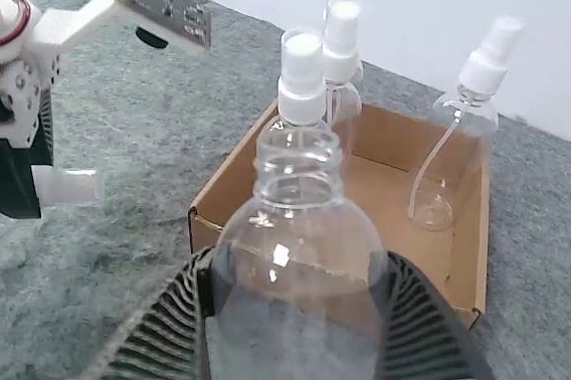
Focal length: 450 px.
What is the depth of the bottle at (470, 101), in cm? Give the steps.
True size: about 15.0 cm
Endpoints: (422, 226), (503, 17)
Size in the image = sqrt((503 - 422)^2 + (226 - 17)^2) = 224 px
Depth = focal length * true size / size in the image = 450 * 15.0 / 224 = 30.1 cm
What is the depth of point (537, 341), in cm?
27.2
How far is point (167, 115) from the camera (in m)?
0.380
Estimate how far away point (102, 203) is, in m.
0.300
